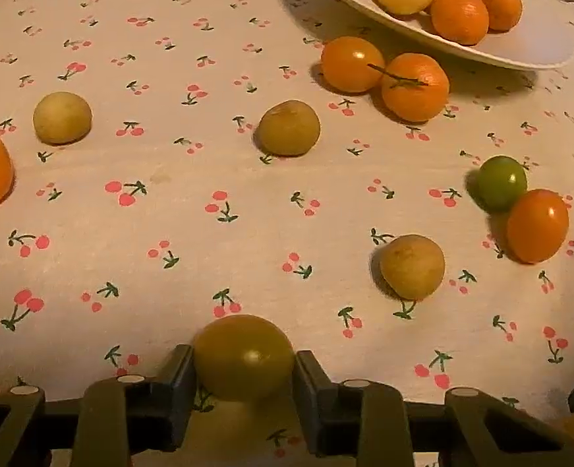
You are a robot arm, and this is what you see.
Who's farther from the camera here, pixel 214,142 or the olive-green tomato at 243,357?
pixel 214,142
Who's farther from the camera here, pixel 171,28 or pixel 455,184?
pixel 171,28
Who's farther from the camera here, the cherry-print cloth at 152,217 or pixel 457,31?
pixel 457,31
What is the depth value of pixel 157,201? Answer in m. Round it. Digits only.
0.20
